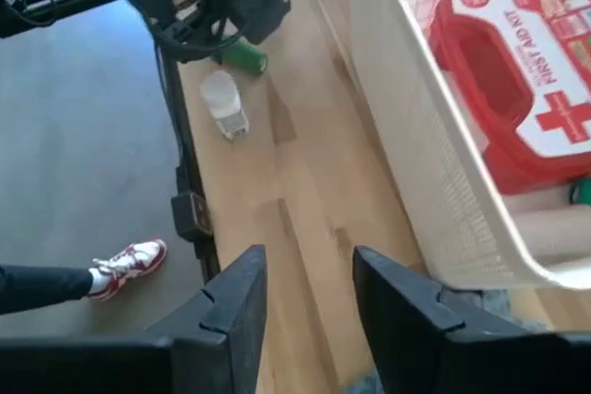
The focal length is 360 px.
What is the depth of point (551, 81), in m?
0.34
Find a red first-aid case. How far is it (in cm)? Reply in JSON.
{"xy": [531, 53], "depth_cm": 35.6}
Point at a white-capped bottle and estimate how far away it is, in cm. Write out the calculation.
Position in the image: (220, 91)
Endpoints: (211, 75), (241, 135)
Apparent size = √((241 - 211)² + (135 - 75)²) = 67 px
True size ≈ 7.9 cm
Distance = focal length · true size / apparent size = 360 · 7.9 / 67 = 42.4 cm
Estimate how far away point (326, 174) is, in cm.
43.7
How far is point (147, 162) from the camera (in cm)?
143.4
